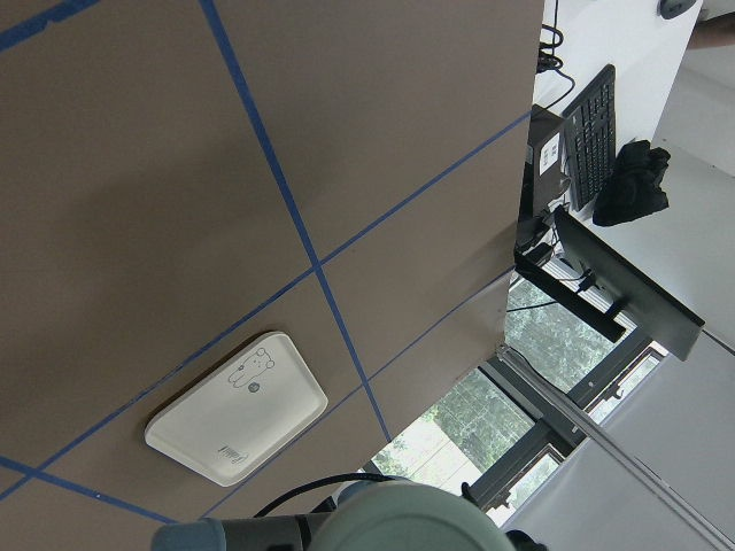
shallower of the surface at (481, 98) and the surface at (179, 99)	The surface at (179, 99)
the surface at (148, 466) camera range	732 mm
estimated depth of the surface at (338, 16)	479 mm
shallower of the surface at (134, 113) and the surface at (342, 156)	The surface at (134, 113)
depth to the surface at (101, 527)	751 mm
